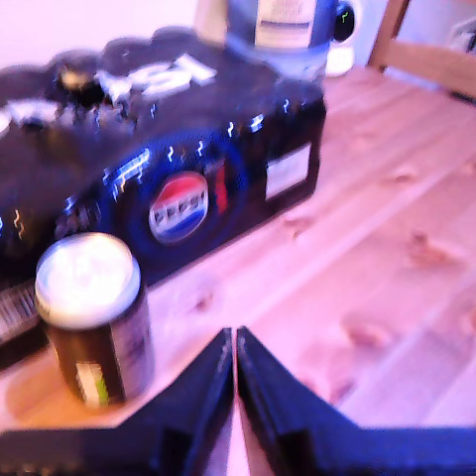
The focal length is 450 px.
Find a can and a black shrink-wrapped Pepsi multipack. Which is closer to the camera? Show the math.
Can: pixel (91, 304), depth ~ 24.3 cm
Black shrink-wrapped Pepsi multipack: pixel (202, 148), depth ~ 36.0 cm
Comparison: 24.3 < 36.0
Answer: can
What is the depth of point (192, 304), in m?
0.386
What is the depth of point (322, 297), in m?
0.396
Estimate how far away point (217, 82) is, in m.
0.440
